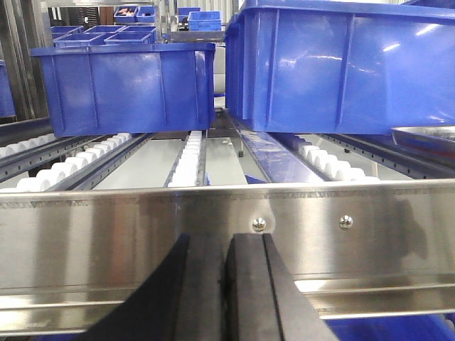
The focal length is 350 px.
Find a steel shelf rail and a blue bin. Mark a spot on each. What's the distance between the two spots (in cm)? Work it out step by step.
Steel shelf rail: at (92, 174), depth ≈ 44.0 cm
Blue bin: at (104, 89), depth ≈ 68.5 cm
Gap across the image ≈ 16.5 cm
Depth gap = 68.5 - 44.0 = 24.5 cm
Total distance = √(gap across the image² + depth gap²) = √(16.5² + 24.5²) = 29.5 cm
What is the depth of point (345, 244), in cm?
23.5
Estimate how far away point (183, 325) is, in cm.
6.9
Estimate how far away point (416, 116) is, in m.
0.509
